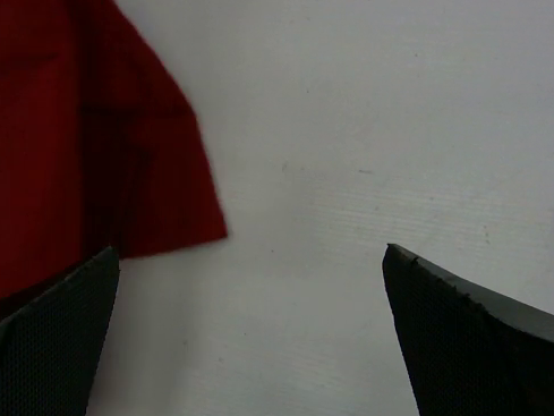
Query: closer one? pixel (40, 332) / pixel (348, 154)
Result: pixel (40, 332)
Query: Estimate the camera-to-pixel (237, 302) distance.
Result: 34.9 cm
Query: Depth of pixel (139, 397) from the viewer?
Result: 35.2 cm
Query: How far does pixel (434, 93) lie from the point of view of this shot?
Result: 34.2 cm
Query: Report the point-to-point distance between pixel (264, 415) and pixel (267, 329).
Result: 6.2 cm
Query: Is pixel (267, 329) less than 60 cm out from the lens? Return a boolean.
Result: true
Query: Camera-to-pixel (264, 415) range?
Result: 33.2 cm
